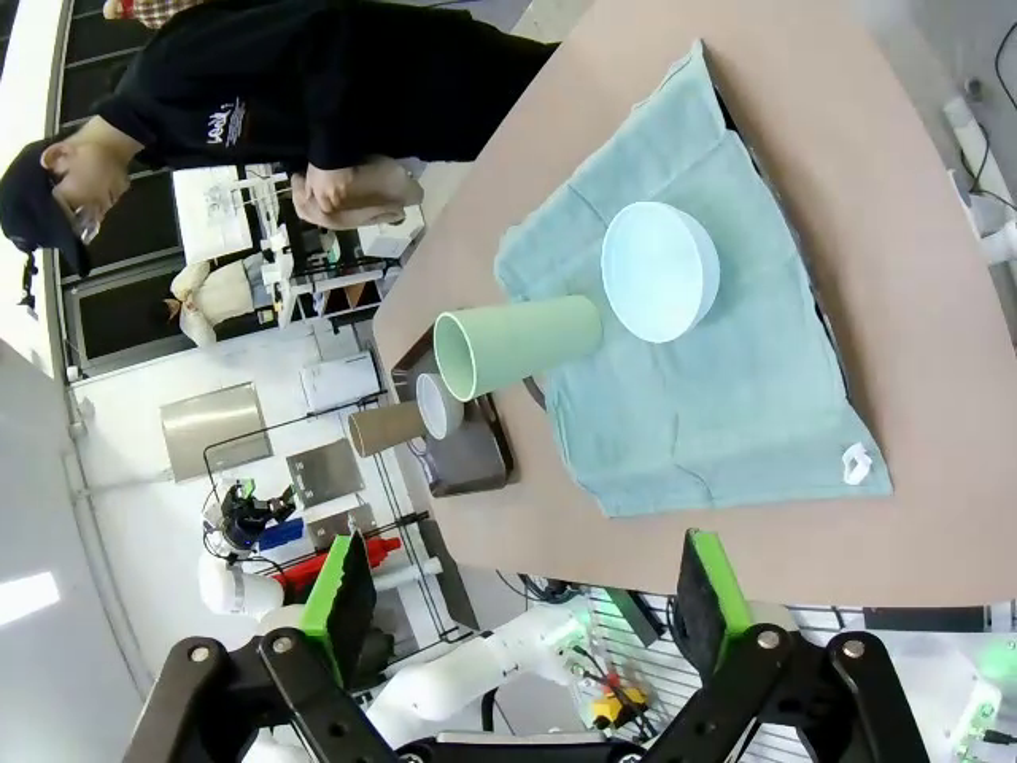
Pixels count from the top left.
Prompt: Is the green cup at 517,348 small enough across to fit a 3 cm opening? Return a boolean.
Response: False

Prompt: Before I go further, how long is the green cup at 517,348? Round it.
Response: ~17 cm.

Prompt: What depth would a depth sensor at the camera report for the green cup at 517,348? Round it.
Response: ~54 cm.

